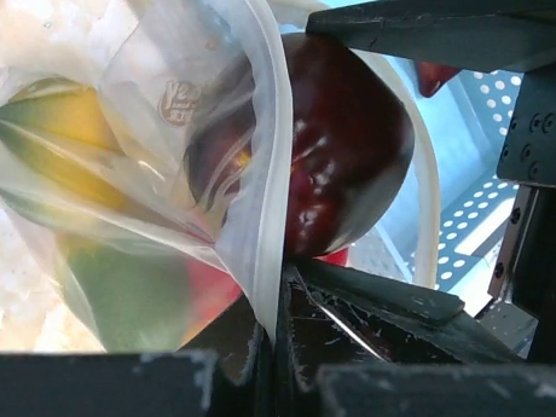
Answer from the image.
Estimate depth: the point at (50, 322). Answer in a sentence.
Looking through the camera, the point at (50, 322) is about 0.305 m away.

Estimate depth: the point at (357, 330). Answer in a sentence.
Looking through the camera, the point at (357, 330) is about 0.127 m away.

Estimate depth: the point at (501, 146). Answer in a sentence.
Looking through the camera, the point at (501, 146) is about 0.443 m away.

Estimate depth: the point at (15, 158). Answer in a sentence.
Looking through the camera, the point at (15, 158) is about 0.290 m away.

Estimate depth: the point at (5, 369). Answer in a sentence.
Looking through the camera, the point at (5, 369) is about 0.034 m away.

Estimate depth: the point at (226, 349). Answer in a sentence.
Looking through the camera, the point at (226, 349) is about 0.084 m away.

